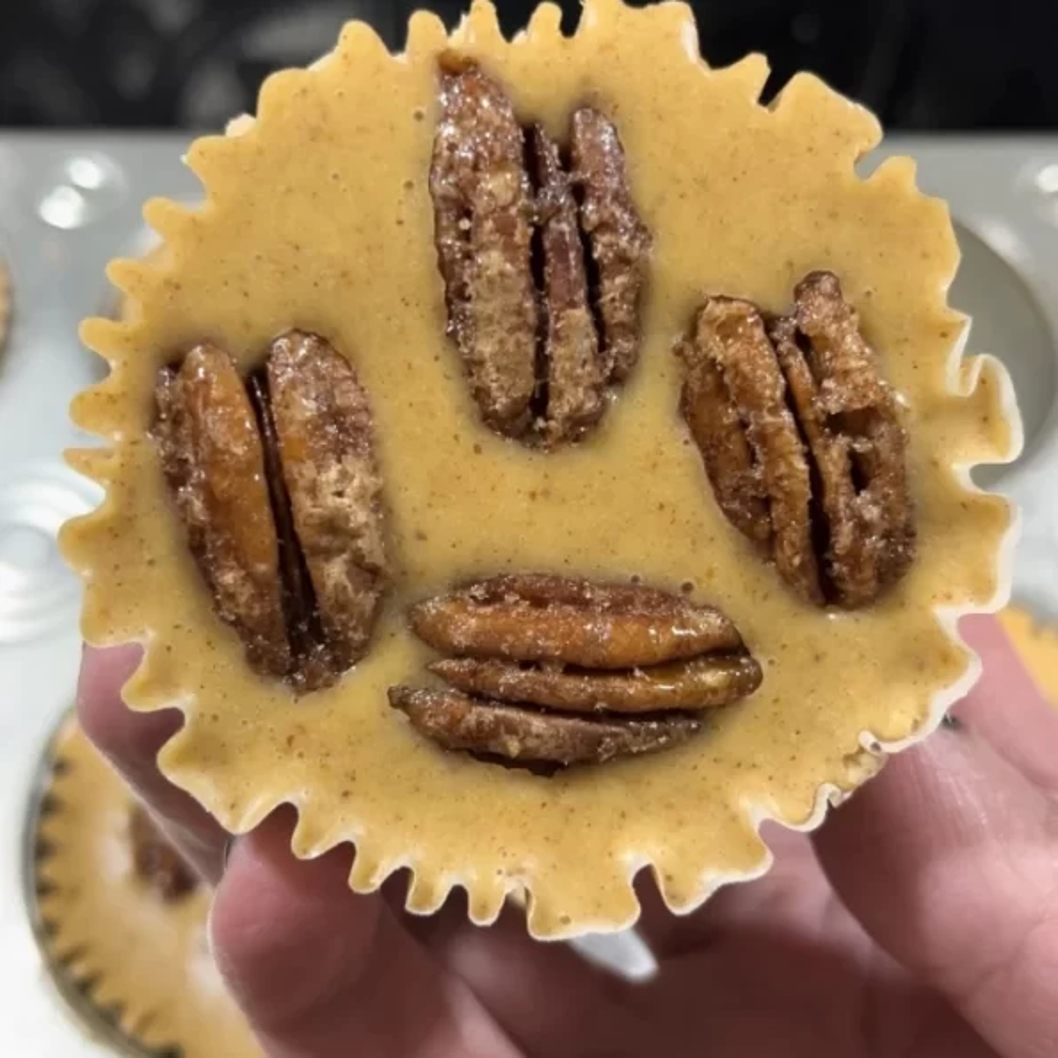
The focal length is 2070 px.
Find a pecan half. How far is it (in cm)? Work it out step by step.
Location: (534, 262)
Opposite edges: (484, 73), (569, 440)
Size in pixels = √((569 − 484)² + (440 − 73)²) = 377 px
Physical size ≈ 2.8 cm
Depth = focal length × physical size / size in pixels = 2070 × 2.8 / 377 = 15.4 cm
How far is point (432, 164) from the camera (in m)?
0.155
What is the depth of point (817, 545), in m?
0.154
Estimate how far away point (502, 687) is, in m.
0.152
